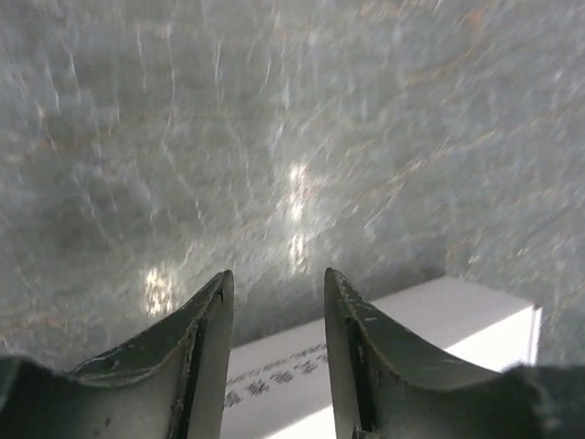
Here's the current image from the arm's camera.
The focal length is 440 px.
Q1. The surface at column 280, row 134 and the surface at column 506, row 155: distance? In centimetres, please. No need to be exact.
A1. 18 cm

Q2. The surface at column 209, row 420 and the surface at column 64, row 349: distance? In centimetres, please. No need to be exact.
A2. 10 cm

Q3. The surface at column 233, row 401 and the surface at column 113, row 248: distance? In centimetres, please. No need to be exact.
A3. 8 cm

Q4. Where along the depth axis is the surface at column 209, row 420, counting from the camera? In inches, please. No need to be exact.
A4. 4 in

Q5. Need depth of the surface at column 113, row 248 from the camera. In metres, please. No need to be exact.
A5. 0.17 m

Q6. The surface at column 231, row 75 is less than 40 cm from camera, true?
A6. yes

